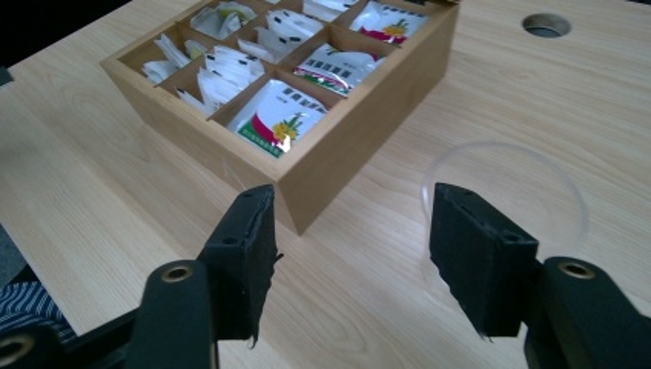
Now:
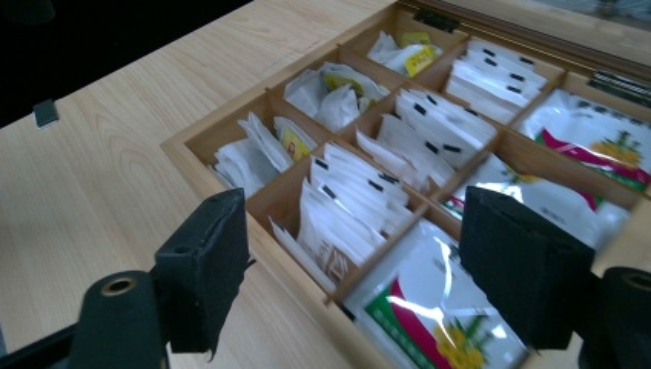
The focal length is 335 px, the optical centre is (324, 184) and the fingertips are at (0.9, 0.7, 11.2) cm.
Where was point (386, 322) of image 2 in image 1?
[249, 133]
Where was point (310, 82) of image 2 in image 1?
[211, 17]
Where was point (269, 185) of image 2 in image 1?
[175, 73]
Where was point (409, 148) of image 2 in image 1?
[271, 45]
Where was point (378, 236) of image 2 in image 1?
[243, 88]
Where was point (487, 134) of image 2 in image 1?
[317, 28]
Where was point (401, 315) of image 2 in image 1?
[257, 127]
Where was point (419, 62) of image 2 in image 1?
out of view
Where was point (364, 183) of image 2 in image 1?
[236, 63]
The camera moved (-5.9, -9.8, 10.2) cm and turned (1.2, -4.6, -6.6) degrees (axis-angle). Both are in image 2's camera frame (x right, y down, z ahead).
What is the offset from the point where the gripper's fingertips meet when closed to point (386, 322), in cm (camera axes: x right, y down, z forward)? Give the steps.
Match in image 1: (249, 133)
Lens distortion: small
With the camera's turn undone = (249, 133) rotated by (-1.2, 4.6, 6.6) degrees = (283, 134)
Disparity in y = 134 - 322 = -188 px
Pixels from centre = 134 - 184 = -50 px
Depth = (focal length * move down - pixels from centre * move ahead) / disparity = (335 * (-9.8) - (-50) * 10.2) / (-188) = (-3283 - (-510)) / (-188) = -2773 / (-188) = 14.8 cm
Right of the camera = (x - centre x) * depth / focal length = (386 - 324) * 14.8 / 335 = 2.7 cm
Down from the camera = (y - centre y) * depth / focal length = (322 - 184) * 14.8 / 335 = 6.1 cm
From the fingertips = (right, down, depth) - fingertips = (2.7, 6.1, 14.8) - (0.9, 0.7, 11.2) = (1.8, 5.4, 3.6) cm
Is that point where the fingertips would close? no
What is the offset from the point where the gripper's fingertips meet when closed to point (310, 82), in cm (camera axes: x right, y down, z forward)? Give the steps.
Match in image 1: (211, 17)
Lens distortion: small
With the camera's turn undone = (211, 17) rotated by (-1.2, 4.6, 6.6) degrees = (260, 19)
Disparity in y = 19 - 82 = -63 px
Pixels from centre = 19 - 184 = -165 px
Depth = (focal length * move down - pixels from centre * move ahead) / disparity = (335 * (-9.8) - (-165) * 10.2) / (-63) = (-3283 - (-1683)) / (-63) = -1600 / (-63) = 25.4 cm
Right of the camera = (x - centre x) * depth / focal length = (310 - 324) * 25.4 / 335 = -1.1 cm
Down from the camera = (y - centre y) * depth / focal length = (82 - 184) * 25.4 / 335 = -7.7 cm
From the fingertips = (right, down, depth) - fingertips = (-1.1, -7.7, 25.4) - (0.9, 0.7, 11.2) = (-2.0, -8.4, 14.2) cm
Is that point where the fingertips would close? no
